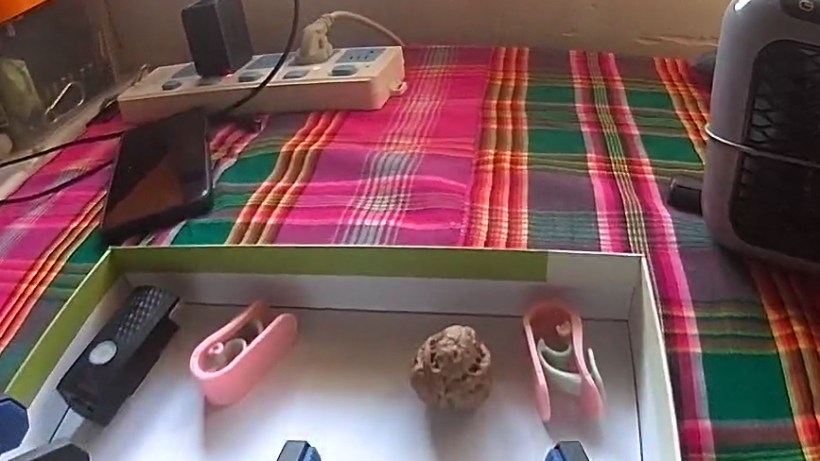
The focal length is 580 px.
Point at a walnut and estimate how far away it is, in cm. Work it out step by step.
Location: (449, 373)
Opposite edges: (450, 326), (450, 407)
Size in pixels = 407 − 326 = 81 px
Real size ≈ 2.8 cm
Distance from the camera = focal length × real size / size in pixels = 580 × 2.8 / 81 = 20.0 cm
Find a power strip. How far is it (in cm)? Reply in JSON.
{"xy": [360, 78], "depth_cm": 39.8}
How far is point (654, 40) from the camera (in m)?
0.483
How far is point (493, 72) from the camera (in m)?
0.450
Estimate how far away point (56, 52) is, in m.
0.477
